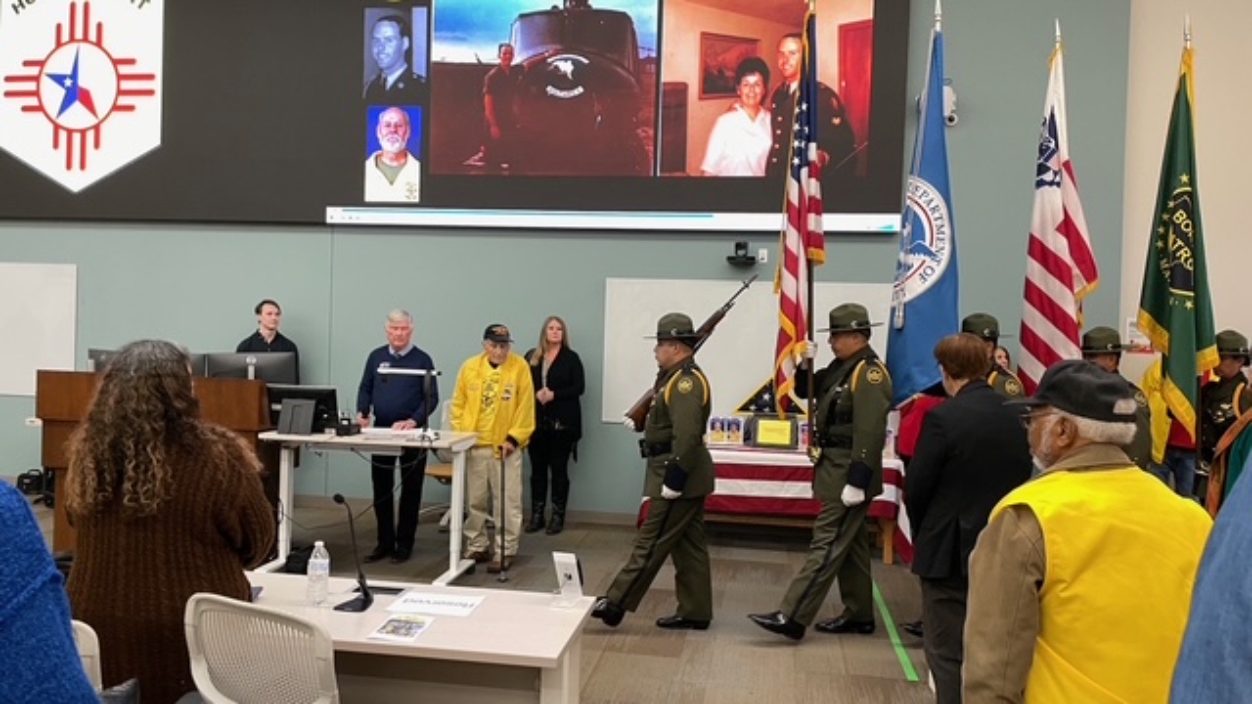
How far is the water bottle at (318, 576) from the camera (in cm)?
257.6
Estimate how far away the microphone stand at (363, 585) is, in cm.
253.5
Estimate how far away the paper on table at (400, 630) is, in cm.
231.7
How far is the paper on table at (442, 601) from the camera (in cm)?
254.9
